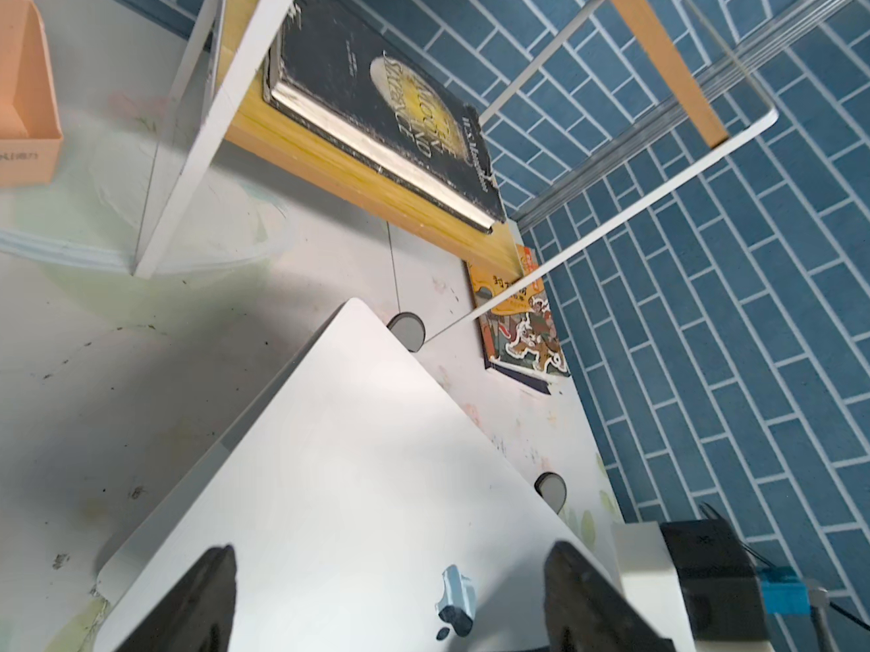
the laptop lid at [352, 456] offset from gripper (L/R) - Left by 2.1cm.
forward distance from fingertips along the approach axis to the laptop lid at [352, 456] - 11.7cm.
